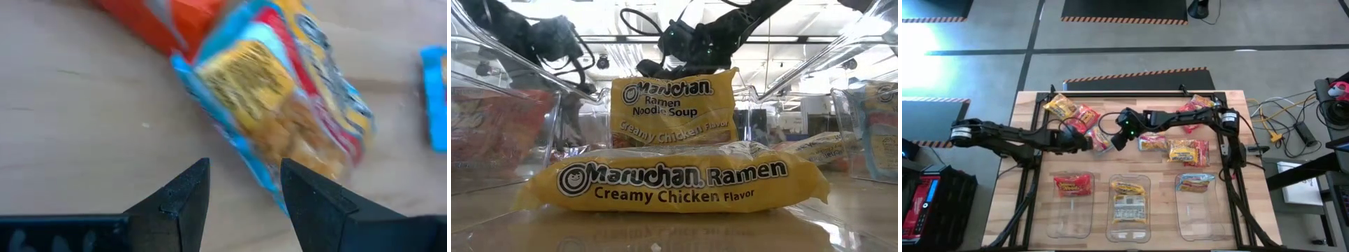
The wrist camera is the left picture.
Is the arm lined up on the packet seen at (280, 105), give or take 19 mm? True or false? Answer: False
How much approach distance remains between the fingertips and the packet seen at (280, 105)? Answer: Roughly 8 mm
